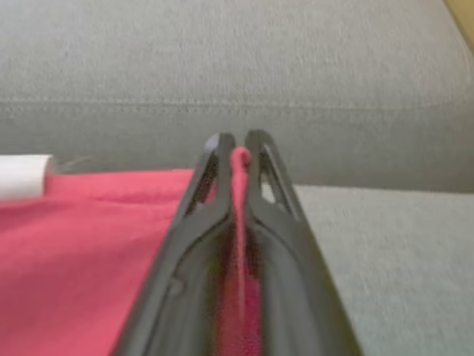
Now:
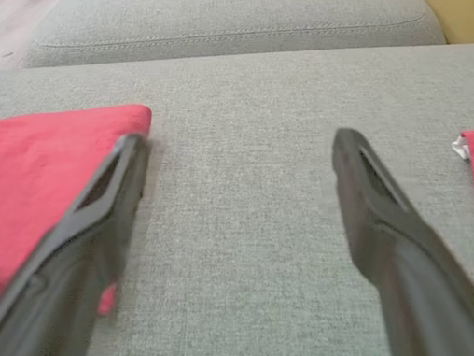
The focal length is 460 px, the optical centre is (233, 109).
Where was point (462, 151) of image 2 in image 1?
out of view
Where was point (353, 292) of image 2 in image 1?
out of view
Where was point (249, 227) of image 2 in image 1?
out of view
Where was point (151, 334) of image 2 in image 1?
out of view
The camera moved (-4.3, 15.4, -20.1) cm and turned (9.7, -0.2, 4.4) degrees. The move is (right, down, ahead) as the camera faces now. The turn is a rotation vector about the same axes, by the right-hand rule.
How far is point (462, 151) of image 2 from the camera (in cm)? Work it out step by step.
Same point in image 1: out of view, so can't triangulate
Depth ≈ 25.2 cm
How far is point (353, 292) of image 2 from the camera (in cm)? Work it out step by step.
Same point in image 1: out of view, so can't triangulate
Depth ≈ 18.5 cm
